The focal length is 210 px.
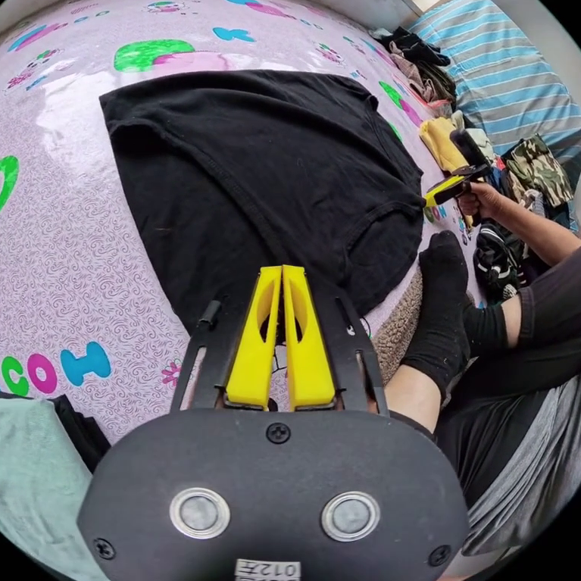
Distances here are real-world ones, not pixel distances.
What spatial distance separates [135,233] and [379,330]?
27.3 cm

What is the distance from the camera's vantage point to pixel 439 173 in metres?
0.460

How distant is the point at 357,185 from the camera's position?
263mm

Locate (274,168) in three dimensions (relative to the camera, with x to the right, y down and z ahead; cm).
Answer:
(-1.5, -13.0, 20.3)

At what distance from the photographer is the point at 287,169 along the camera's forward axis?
0.693ft

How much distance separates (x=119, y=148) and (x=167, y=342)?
18.3 cm

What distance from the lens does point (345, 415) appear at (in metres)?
0.054

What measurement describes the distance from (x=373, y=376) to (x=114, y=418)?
0.196 meters

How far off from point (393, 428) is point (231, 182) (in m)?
0.209

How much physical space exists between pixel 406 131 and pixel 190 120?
52.4 cm

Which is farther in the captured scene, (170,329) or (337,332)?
(170,329)

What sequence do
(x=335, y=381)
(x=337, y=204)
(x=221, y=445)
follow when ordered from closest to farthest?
1. (x=221, y=445)
2. (x=335, y=381)
3. (x=337, y=204)

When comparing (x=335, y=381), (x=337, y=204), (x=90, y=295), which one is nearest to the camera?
(x=335, y=381)

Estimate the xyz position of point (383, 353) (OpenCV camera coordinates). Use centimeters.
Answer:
(10.6, 7.2, 22.5)

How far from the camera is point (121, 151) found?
128mm

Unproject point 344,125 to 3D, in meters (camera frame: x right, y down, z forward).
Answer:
(0.092, -0.256, 0.267)

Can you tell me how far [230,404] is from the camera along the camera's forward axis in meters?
0.063

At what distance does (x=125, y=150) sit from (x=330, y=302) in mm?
218

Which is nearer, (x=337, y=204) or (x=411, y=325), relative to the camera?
(x=337, y=204)

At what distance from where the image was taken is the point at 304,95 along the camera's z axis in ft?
0.786

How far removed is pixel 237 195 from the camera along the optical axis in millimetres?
181

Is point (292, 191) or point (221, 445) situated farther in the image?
point (292, 191)

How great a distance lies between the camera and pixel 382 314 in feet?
0.877
